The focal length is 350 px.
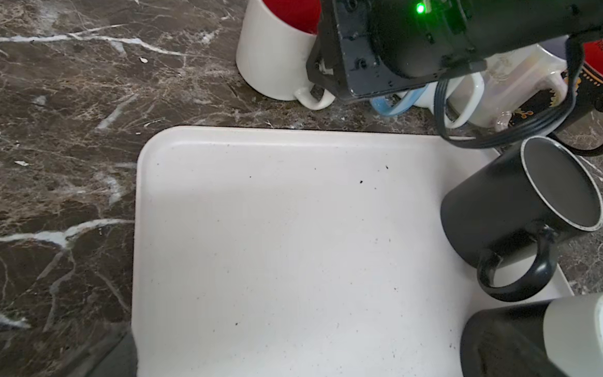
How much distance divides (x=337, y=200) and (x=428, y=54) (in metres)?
0.156

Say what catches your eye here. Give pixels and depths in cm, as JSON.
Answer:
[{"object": "mug", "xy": [274, 42], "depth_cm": 27.5}]

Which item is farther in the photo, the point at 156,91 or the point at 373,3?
the point at 156,91

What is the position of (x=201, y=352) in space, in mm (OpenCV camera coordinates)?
(-60, 92, 224)

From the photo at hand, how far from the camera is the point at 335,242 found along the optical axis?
0.289m

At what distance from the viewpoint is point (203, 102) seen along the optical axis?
30.5cm

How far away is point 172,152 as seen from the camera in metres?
0.270

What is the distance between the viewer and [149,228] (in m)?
0.243

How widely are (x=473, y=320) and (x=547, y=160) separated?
0.444 feet

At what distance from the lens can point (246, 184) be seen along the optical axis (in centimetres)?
28.1

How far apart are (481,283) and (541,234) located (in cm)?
6.0

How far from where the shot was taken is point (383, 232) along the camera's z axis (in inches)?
12.17

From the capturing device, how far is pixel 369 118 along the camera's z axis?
371 millimetres

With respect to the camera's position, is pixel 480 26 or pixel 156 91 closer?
pixel 480 26

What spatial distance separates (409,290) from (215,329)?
0.509 ft

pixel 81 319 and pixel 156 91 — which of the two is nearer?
pixel 81 319

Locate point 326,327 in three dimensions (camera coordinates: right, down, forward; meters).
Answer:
(0.018, 0.090, 0.257)

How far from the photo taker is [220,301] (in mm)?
239
